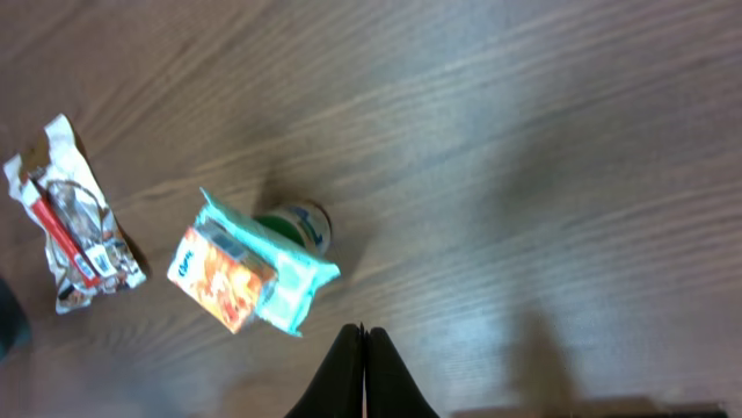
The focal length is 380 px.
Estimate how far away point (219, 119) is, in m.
0.396
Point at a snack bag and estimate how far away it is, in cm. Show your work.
Location: (94, 266)
Edge pixels: (29, 149), (100, 292)
Span in pixels = sqrt((100 - 29)^2 + (292 - 149)^2) = 160 px
Physical span ≈ 21.0 cm
Distance = focal length * physical span / span in pixels = 380 * 21.0 / 160 = 49.9 cm
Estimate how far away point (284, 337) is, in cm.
45.0
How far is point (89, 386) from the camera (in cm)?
60.1
